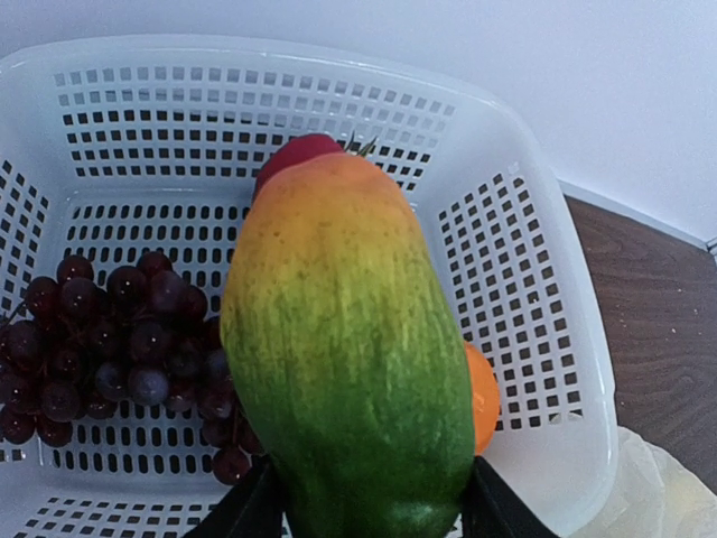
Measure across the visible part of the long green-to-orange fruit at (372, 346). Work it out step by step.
Actual span ≈ 5.3 cm
Edges: (239, 397), (451, 317)
Span in the image = sqrt((451 - 239)^2 + (397 - 317)^2) = 227 px
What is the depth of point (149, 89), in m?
0.168
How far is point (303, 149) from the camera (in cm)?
19.1
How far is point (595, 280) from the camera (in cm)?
35.3
